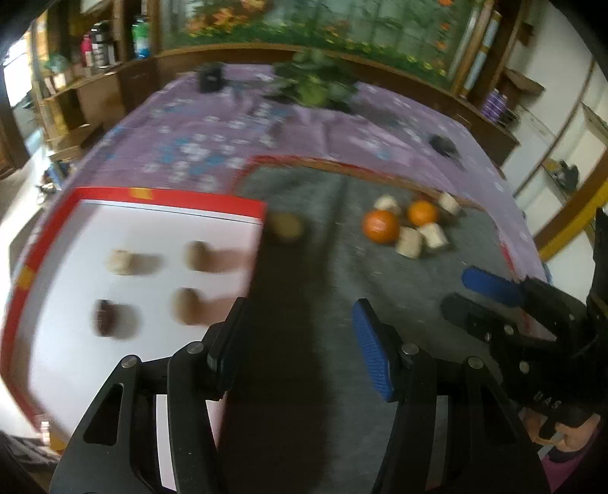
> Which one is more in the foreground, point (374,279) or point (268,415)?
point (268,415)
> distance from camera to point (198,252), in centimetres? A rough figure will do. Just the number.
17
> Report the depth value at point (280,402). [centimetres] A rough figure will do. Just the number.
14
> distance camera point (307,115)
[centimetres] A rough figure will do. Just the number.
36
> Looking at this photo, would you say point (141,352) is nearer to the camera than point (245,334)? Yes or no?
No
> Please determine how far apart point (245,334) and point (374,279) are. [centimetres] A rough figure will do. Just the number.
14
